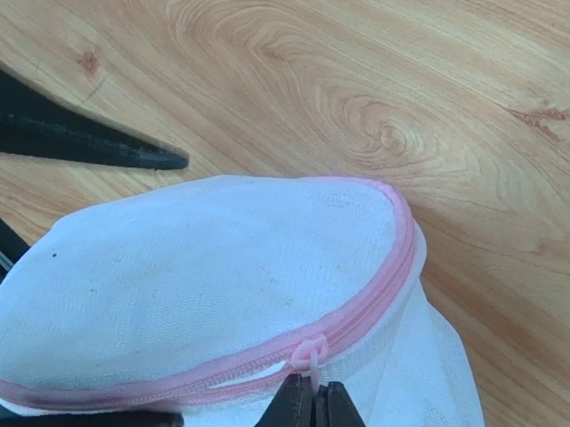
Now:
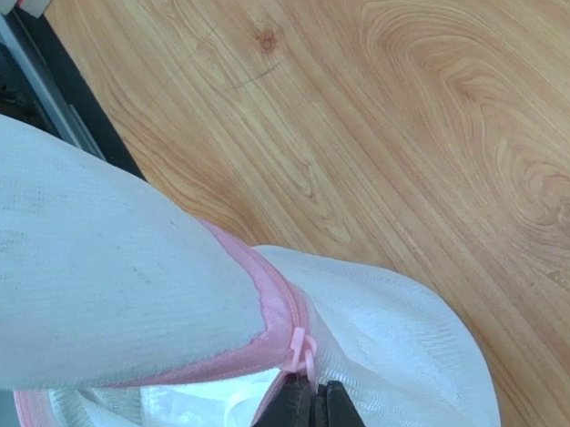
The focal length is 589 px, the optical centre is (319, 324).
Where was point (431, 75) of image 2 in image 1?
[239, 48]
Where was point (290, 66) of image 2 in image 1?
[115, 78]
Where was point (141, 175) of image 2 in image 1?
[4, 222]
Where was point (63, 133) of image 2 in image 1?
out of view
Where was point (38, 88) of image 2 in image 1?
out of view
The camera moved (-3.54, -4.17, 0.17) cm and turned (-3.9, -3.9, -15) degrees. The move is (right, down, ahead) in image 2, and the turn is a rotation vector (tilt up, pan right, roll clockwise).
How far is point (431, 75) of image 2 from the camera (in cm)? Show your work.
Match in image 1: (239, 48)
Lens distortion: small
Without the rotation = (239, 48) rotated by (3.9, 3.9, 15) degrees = (359, -8)
Shift in y = -8 - 75 = -83 px
Pixels from centre = -8 - 324 = -332 px
Depth = (focal length · move down - pixels from centre · move ahead) / shift = (589 · (-4.17) - (-332) · 0.17) / (-83) = (-2456.13 - (-56.44)) / (-83) = -2399.69 / (-83) = 28.9 cm
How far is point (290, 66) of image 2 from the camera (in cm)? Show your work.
Match in image 1: (115, 78)
Lens distortion: small
Without the rotation = (115, 78) rotated by (3.9, 3.9, 15) degrees = (229, -6)
Shift in y = -6 - 66 = -72 px
Pixels from centre = -6 - 324 = -330 px
Depth = (focal length · move down - pixels from centre · move ahead) / shift = (589 · (-4.17) - (-330) · 0.17) / (-72) = (-2456.13 - (-56.1)) / (-72) = -2400.03 / (-72) = 33.3 cm
